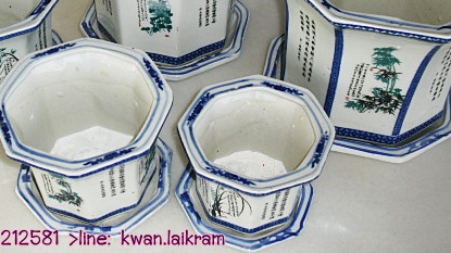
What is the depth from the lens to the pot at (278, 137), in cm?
85.7
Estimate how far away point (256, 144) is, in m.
0.800
